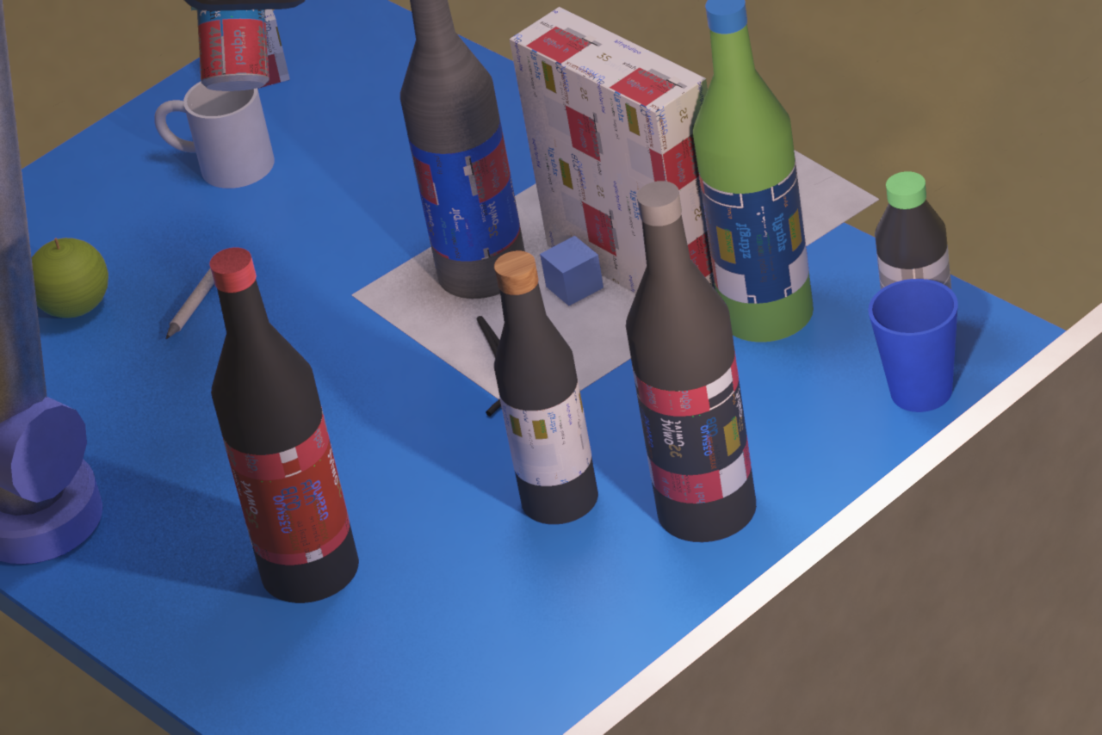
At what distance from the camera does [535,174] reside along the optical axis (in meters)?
2.868

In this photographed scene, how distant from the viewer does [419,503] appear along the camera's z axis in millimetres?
2690

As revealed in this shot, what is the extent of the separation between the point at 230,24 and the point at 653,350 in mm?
451

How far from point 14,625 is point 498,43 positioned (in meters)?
1.083

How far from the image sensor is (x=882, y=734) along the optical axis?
243.8 centimetres

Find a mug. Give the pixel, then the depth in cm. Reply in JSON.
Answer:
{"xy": [222, 134], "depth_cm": 300.9}

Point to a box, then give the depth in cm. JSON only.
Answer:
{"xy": [608, 138], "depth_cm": 275.1}

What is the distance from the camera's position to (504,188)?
2826 millimetres

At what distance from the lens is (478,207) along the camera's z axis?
281.6 centimetres

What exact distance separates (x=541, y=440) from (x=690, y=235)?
26.4cm

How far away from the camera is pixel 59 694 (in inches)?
138.57

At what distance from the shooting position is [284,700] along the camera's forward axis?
2.544 meters

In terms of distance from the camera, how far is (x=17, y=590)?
2.679 meters

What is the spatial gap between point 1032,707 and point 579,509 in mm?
371

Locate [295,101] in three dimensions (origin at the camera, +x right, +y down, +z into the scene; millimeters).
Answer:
(-230, -240, 3135)

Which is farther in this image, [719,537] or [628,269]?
[628,269]

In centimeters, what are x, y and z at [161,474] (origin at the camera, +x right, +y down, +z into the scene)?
(-31.0, 8.5, 276.1)

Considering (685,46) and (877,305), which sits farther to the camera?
(685,46)

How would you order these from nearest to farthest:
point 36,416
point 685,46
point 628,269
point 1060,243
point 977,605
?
point 977,605, point 36,416, point 628,269, point 1060,243, point 685,46
